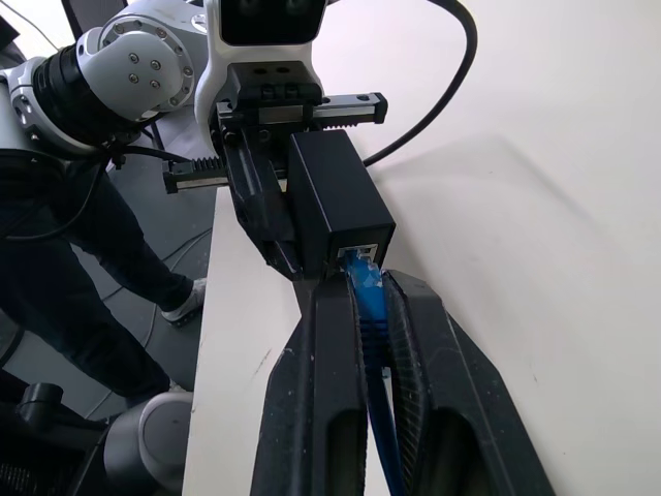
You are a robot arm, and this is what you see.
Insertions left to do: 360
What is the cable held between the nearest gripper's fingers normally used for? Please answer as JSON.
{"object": "Ethernet cable", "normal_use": "connecting devices to a wired network"}
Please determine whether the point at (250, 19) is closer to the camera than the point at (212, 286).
yes
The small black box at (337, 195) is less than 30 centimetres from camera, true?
yes
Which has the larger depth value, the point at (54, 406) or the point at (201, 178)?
point at (54, 406)
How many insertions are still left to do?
There are 360 insertions left to do.
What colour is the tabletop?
The tabletop is white.
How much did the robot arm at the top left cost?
I can't tell the robot arm's price from a photo.
